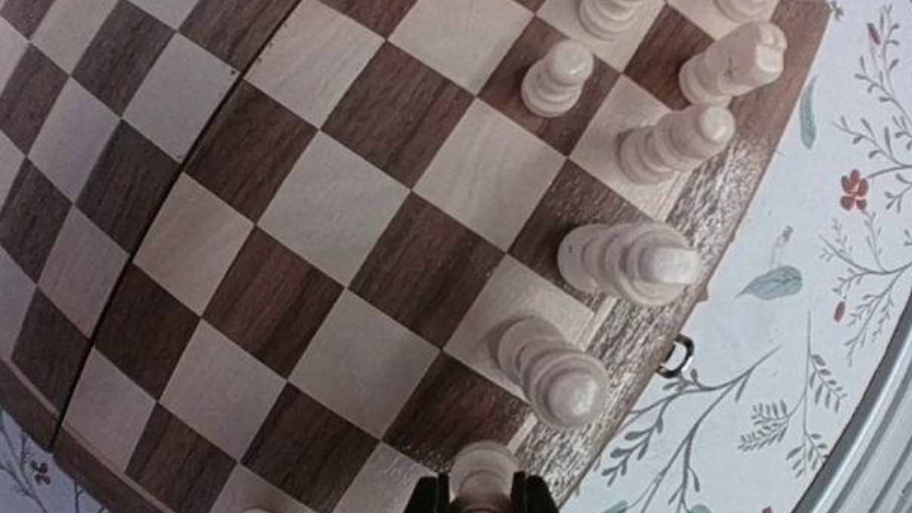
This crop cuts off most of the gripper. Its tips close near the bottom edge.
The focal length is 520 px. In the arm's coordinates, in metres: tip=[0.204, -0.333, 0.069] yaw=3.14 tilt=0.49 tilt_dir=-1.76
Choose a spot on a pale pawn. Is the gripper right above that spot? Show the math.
Pale pawn: at (565, 387)
Going straight down, the gripper lands at: (466, 433)
Gap right in the image ≈ 0.014 m
Gap up in the image ≈ 0.025 m
Image right, in the arm's axes = (cos(yaw), sin(yaw)) = (cos(3.14), sin(3.14)) = (-1.000, 0.002)
Image up, in the arm's axes = (-sin(yaw), cos(yaw)) = (-0.002, -1.000)
Move = gap right × image right + gap up × image up = 0.014 × (-1.000, 0.002) + 0.025 × (-0.002, -1.000) = (-0.014, -0.025) m
Goal = tip + move = (0.204, -0.333) + (-0.014, -0.025) = (0.190, -0.358) m
Length of the move = √((-0.014)² + (-0.025)²) = 0.029 m
Lined up (within 0.02 m)? 0.029 ≥ 0.02, so no
